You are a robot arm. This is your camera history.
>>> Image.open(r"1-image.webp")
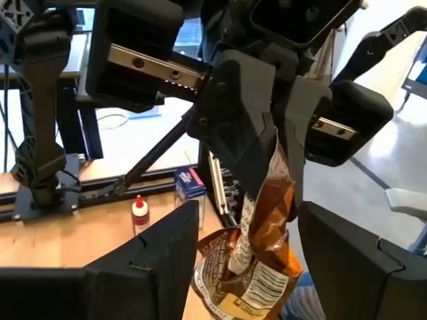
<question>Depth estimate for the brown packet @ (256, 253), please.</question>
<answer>0.12 m</answer>
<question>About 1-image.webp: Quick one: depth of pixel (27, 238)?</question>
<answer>0.58 m</answer>
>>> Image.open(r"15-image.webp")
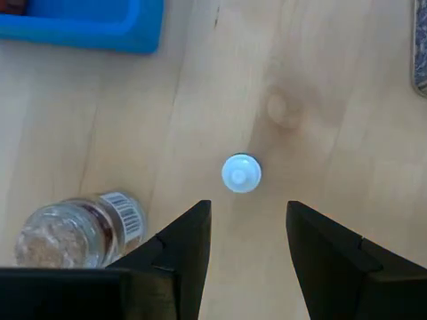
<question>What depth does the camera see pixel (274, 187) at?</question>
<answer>0.16 m</answer>
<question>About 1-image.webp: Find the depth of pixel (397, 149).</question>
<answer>2.77 m</answer>
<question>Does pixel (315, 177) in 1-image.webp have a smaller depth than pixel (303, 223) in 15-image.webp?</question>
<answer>no</answer>
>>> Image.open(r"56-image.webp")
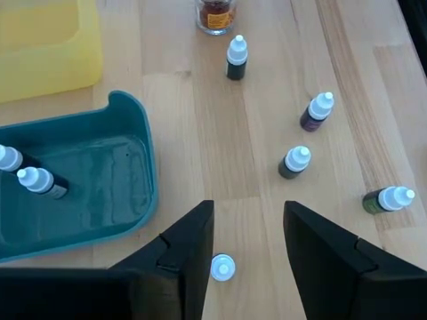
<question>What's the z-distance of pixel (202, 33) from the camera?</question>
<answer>0.30 m</answer>
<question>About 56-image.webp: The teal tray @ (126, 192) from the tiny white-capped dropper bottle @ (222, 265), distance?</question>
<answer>0.11 m</answer>
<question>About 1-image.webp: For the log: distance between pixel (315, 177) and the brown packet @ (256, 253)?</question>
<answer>2.33 m</answer>
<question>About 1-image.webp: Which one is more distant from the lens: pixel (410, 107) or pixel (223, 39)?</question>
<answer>pixel (410, 107)</answer>
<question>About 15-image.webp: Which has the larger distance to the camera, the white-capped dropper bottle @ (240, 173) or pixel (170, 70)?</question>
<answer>pixel (170, 70)</answer>
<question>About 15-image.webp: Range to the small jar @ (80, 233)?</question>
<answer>0.12 m</answer>
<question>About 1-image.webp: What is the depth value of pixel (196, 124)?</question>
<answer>0.17 m</answer>
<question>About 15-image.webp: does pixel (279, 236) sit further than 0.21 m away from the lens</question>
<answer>no</answer>
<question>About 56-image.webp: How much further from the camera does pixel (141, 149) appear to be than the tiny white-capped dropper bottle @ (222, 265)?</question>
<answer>0.06 m</answer>
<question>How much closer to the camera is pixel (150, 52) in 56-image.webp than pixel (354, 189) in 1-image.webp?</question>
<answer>1.93 m</answer>
